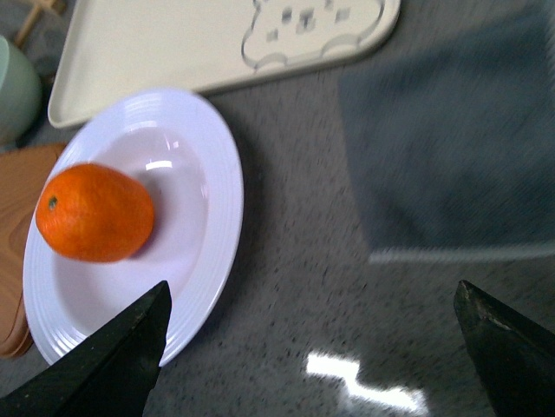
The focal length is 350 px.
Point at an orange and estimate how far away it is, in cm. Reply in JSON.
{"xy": [95, 212], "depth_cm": 22.2}
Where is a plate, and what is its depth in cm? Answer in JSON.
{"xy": [166, 138], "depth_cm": 27.2}
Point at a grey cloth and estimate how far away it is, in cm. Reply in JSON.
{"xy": [449, 126], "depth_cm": 18.0}
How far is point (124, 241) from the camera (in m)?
0.24
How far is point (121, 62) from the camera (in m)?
0.36
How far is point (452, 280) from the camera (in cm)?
17.3
